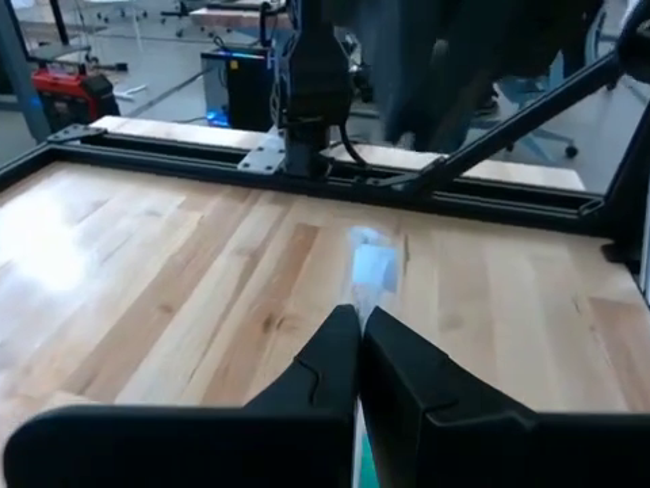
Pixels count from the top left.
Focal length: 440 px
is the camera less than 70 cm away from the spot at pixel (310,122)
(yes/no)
yes
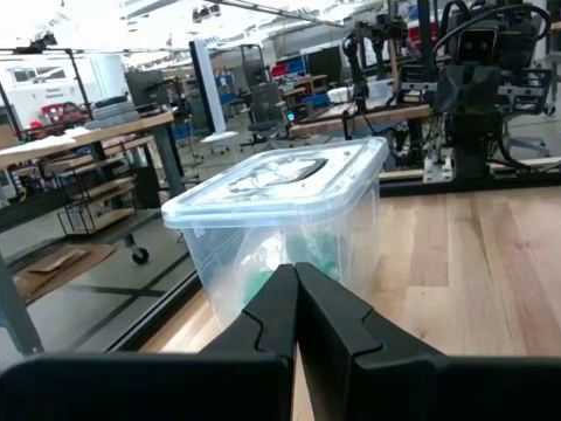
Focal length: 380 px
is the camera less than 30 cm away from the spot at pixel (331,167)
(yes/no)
no
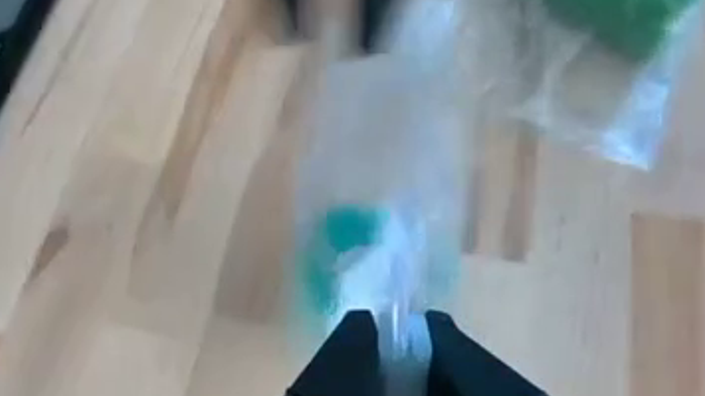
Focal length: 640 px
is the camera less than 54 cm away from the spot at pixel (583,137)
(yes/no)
yes
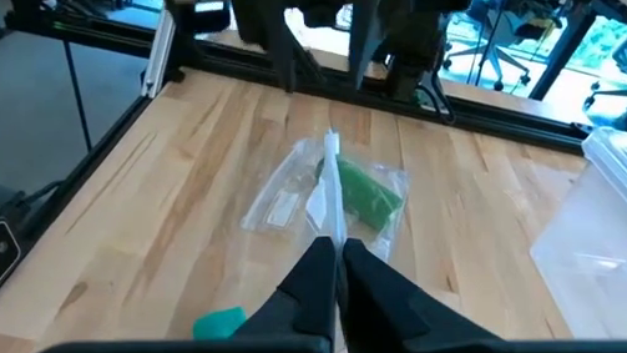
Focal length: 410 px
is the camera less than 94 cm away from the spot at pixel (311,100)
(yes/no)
yes
